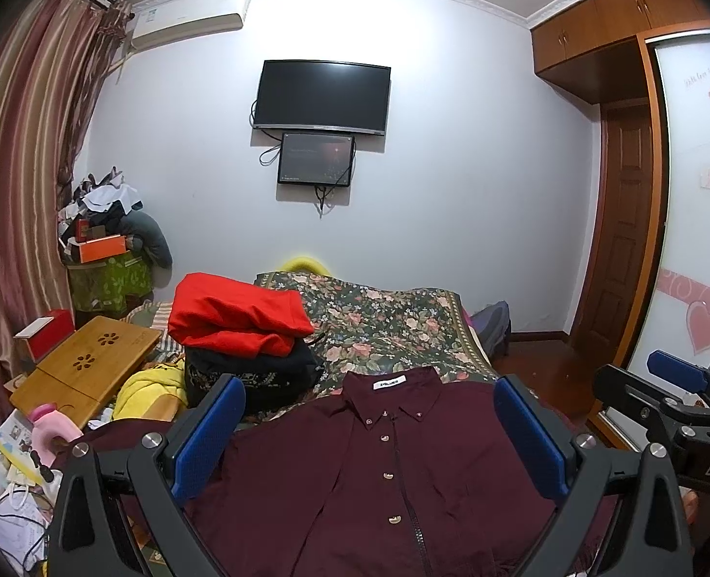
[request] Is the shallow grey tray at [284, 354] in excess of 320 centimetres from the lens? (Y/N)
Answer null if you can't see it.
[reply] null
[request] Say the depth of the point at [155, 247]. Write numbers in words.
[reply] One hundred forty-six centimetres.
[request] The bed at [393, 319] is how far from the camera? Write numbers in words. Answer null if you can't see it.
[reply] Ninety-five centimetres.
